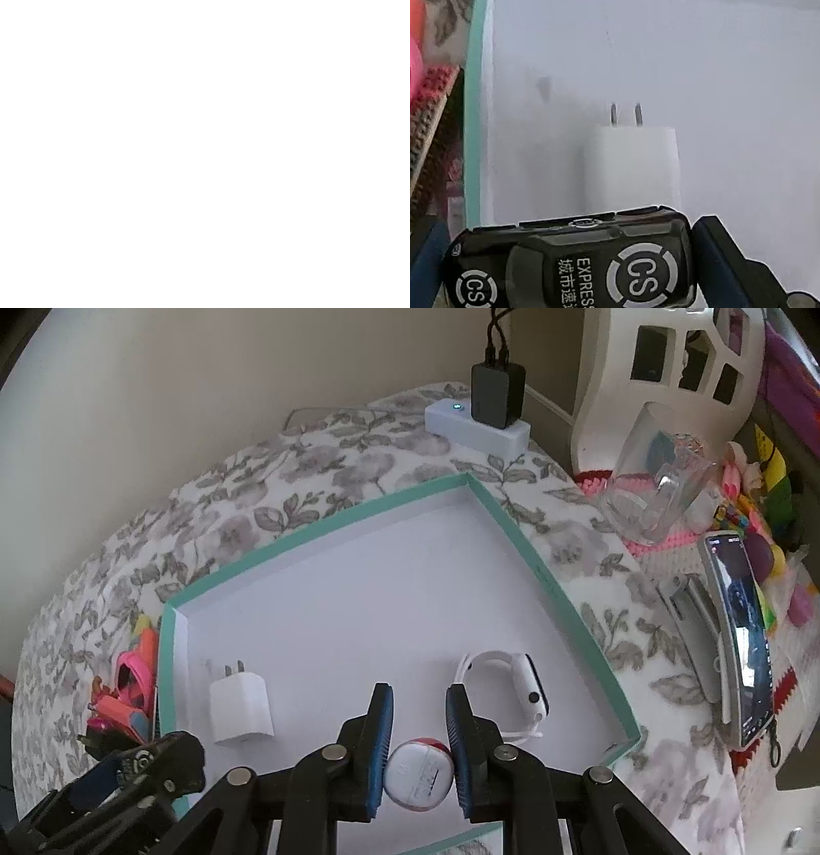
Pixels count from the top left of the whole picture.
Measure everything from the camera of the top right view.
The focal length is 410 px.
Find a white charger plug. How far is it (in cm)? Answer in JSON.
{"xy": [632, 168], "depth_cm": 17.3}
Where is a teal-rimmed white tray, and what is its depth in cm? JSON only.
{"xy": [476, 85], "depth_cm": 18.6}
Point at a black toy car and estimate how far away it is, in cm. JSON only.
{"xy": [572, 281], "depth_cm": 9.3}
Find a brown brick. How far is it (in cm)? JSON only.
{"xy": [418, 147], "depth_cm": 18.1}
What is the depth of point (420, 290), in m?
0.09
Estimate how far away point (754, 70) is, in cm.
23.0
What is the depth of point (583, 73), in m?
0.22
